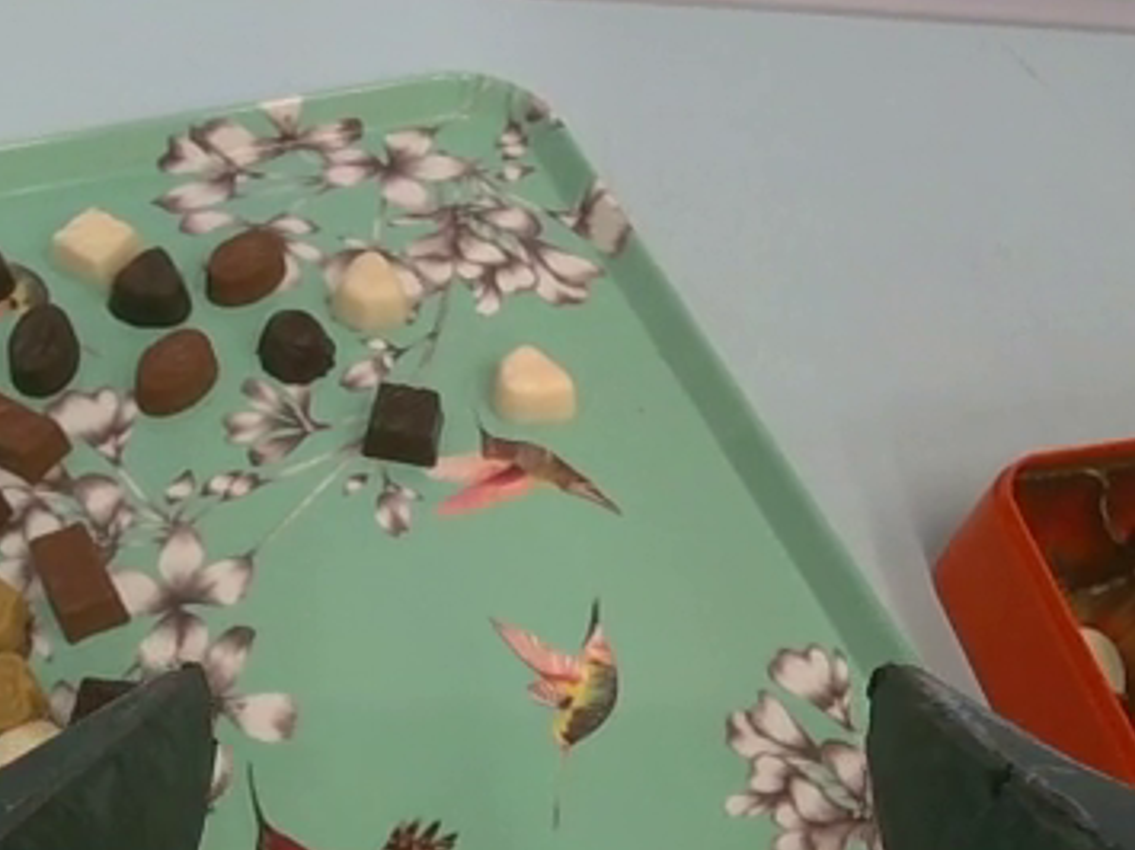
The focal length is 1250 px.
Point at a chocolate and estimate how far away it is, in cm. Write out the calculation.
Pixel: (177, 369)
Opposite edges: (175, 330), (175, 413)
Size in pixels = 413 - 330 = 83 px
True size ≈ 3.2 cm
Depth = focal length × true size / size in pixels = 1250 × 3.2 / 83 = 48.2 cm
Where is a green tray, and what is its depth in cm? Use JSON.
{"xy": [637, 573], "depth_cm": 44.5}
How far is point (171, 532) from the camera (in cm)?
42.5
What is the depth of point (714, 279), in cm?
54.0
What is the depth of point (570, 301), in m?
0.52
